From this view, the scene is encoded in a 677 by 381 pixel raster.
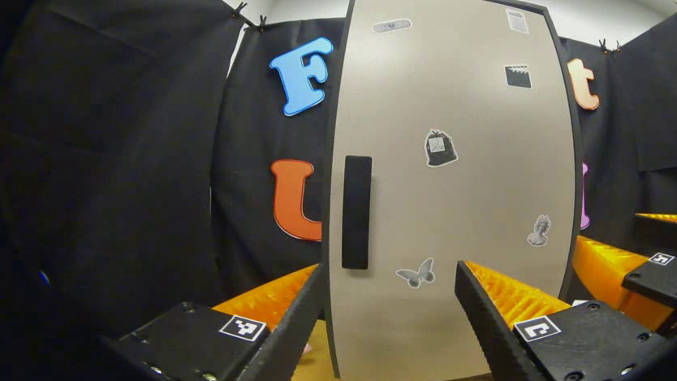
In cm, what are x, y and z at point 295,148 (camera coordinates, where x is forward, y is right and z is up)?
(90.9, -15.8, 16.5)

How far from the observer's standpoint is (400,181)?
0.341m

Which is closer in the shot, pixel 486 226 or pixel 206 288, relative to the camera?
pixel 486 226

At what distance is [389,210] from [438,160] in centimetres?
10.3

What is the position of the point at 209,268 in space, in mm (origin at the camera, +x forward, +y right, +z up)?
(906, -529, -362)

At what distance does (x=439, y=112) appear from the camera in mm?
328

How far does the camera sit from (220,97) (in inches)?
36.07

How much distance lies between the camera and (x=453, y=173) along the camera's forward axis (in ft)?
1.065

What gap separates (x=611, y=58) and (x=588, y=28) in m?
0.444

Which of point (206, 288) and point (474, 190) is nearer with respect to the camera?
point (474, 190)

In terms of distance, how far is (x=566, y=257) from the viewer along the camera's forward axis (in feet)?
0.903

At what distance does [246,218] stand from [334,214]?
25.95 inches

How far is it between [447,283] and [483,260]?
6.3 centimetres

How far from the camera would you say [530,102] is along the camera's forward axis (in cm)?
29.3

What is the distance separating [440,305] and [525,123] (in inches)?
13.21

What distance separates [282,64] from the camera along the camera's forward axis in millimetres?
954

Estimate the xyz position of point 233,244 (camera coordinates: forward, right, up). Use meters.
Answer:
(0.947, -0.419, -0.249)

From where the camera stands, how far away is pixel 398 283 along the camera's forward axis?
1.123 feet

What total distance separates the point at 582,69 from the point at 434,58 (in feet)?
3.246

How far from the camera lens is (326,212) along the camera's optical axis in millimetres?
368
